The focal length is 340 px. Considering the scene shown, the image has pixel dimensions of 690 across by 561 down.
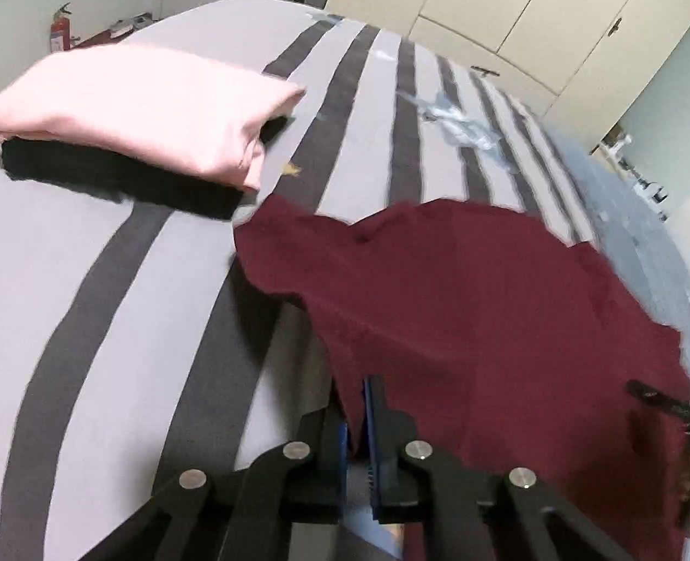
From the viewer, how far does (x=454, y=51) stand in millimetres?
1225

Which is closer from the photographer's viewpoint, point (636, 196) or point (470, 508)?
point (470, 508)

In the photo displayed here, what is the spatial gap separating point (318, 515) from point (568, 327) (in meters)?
0.275

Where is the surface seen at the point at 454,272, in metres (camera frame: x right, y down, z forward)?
(0.079, -0.007, 0.234)

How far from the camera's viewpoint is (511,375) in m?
0.208

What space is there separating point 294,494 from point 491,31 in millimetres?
1713

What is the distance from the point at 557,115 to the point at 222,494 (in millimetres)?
1969

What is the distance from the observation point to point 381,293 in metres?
0.204

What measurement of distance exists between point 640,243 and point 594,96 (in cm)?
121.1

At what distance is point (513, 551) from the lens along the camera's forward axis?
0.153 feet

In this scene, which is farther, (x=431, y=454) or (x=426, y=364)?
(x=426, y=364)

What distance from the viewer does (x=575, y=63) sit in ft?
3.594

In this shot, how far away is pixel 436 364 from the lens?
0.186 meters

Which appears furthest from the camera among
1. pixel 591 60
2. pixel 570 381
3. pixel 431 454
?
pixel 591 60

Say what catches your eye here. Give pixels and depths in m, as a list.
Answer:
- shirt (474, 309): 0.224 m

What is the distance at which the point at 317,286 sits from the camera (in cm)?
18.9

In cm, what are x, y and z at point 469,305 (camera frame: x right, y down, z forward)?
(8.8, 1.7, 22.4)

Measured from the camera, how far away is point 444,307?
0.707ft
